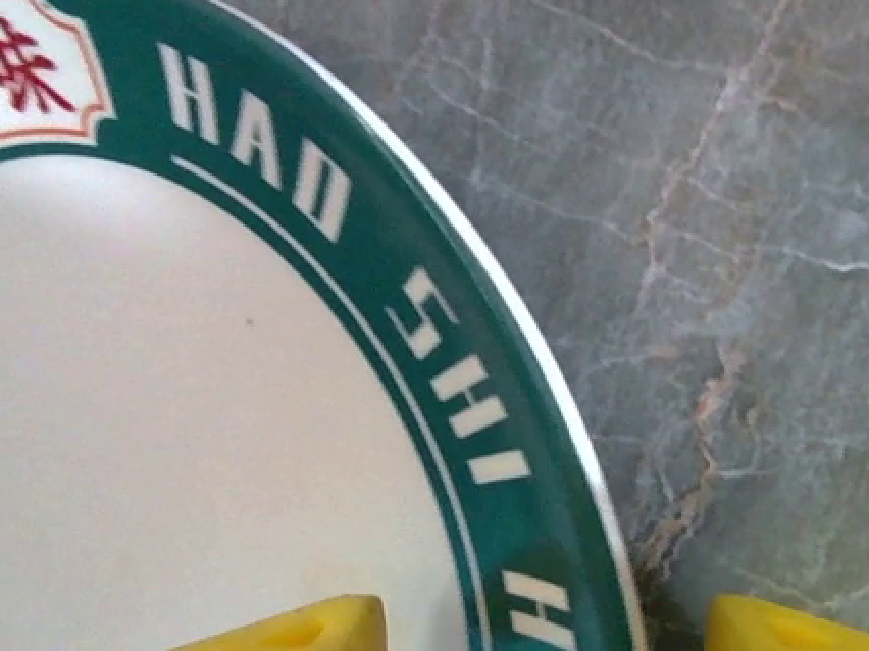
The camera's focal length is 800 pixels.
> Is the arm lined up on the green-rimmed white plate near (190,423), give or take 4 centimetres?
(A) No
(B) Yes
A
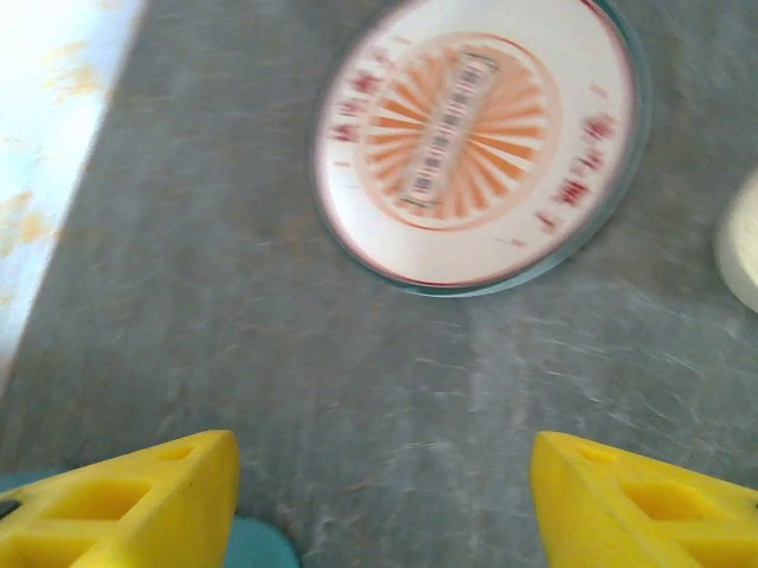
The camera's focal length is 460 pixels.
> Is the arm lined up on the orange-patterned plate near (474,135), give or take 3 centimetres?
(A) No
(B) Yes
A
